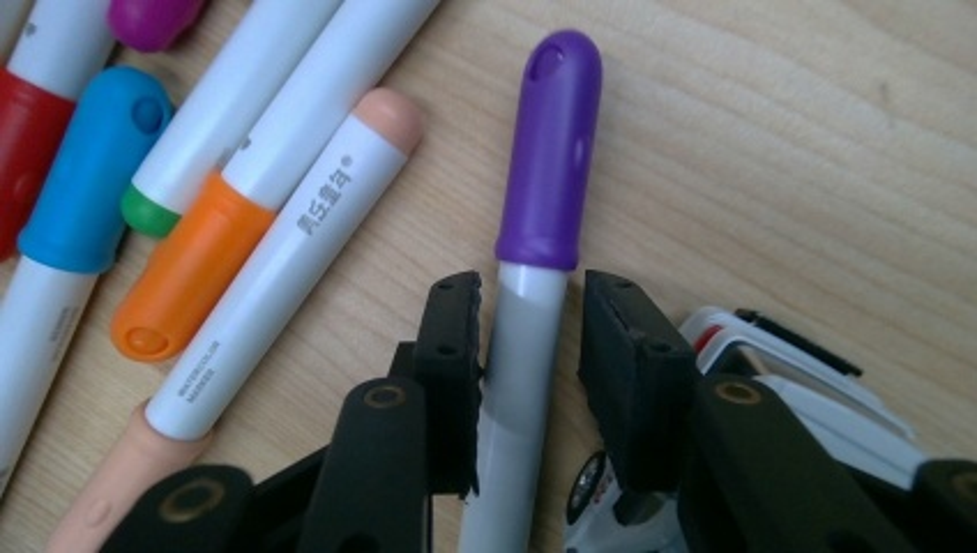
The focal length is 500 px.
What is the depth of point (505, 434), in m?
0.09
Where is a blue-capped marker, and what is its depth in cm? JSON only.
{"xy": [70, 238], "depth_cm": 11.0}
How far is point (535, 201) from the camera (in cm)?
9.2
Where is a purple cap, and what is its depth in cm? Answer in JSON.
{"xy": [561, 74], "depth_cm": 8.2}
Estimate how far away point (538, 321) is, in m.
0.09
